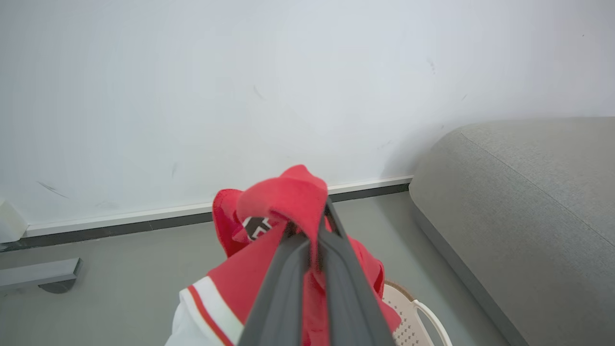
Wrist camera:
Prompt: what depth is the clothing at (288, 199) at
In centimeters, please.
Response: That's 9.2cm.

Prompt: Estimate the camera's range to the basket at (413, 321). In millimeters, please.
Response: About 405mm.

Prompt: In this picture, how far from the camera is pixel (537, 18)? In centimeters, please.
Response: Looks like 55.8cm.

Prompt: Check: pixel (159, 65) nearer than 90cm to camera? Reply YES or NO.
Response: YES.

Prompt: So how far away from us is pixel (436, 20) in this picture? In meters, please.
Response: Estimated at 0.503m.

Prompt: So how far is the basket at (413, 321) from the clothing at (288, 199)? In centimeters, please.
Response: I'd say 43.9cm.

